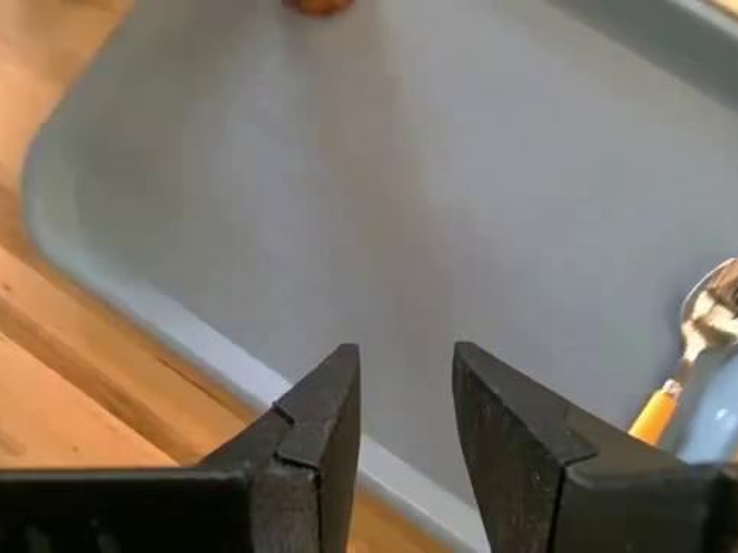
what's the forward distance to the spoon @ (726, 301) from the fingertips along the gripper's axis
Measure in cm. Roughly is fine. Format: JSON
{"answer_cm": 17}
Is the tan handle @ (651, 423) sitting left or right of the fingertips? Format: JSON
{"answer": "right"}
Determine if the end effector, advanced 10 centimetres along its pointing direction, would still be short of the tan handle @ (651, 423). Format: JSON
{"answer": true}
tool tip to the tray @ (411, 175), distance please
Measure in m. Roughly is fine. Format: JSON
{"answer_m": 0.23}
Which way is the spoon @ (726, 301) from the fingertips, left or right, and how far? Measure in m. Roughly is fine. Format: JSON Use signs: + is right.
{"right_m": 0.20}
